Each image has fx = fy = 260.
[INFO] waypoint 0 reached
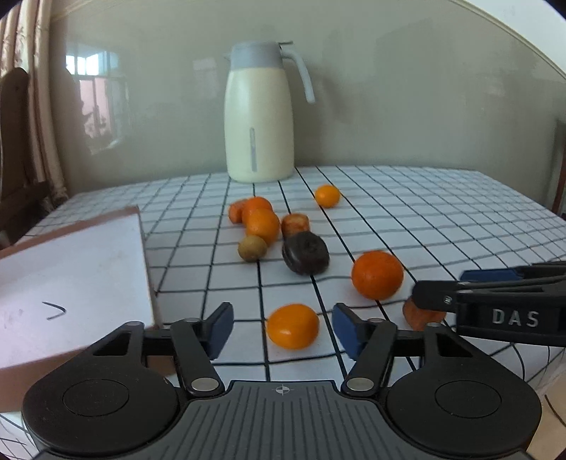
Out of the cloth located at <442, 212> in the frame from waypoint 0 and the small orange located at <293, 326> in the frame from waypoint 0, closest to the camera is the small orange.
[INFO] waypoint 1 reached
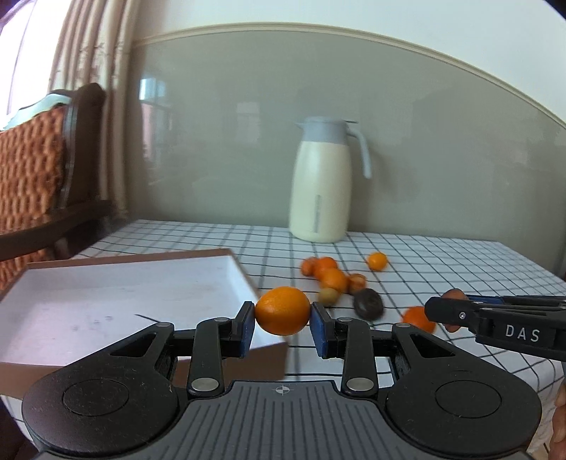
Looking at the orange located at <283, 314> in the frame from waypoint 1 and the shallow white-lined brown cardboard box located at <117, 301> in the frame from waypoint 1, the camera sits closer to the orange.
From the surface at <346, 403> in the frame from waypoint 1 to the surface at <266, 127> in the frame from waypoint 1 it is 664 mm.
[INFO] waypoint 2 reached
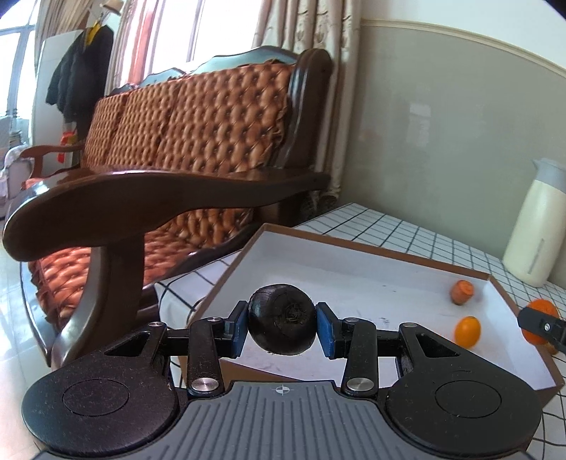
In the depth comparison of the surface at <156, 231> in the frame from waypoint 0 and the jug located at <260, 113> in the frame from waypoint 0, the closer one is the surface at <156, 231> in the frame from waypoint 0.
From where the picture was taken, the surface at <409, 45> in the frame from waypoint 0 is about 470 mm away.
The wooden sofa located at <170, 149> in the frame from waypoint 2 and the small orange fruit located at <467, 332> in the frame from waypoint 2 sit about 869 mm from each other.
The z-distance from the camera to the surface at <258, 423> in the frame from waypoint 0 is 47 mm.
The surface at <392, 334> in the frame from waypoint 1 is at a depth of 90 mm.
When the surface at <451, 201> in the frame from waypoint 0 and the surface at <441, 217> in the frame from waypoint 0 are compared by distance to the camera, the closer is the surface at <441, 217> in the frame from waypoint 0.
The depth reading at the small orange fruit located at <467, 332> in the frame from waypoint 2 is 208 mm.
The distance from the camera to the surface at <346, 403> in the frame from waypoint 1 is 53 mm.
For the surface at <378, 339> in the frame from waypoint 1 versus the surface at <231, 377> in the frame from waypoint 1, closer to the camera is the surface at <378, 339> in the frame from waypoint 1.
